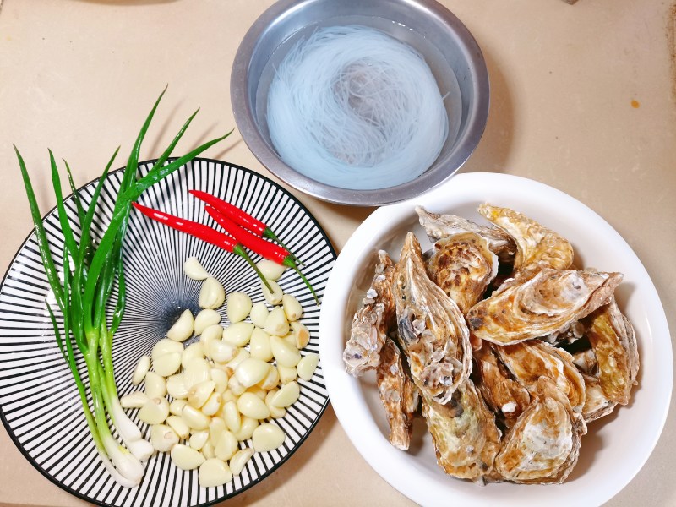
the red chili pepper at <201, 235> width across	1cm.
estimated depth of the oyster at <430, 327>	51cm.
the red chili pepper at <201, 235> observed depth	64cm.
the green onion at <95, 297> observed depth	62cm.
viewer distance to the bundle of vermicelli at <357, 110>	63cm.
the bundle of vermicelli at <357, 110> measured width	12cm.
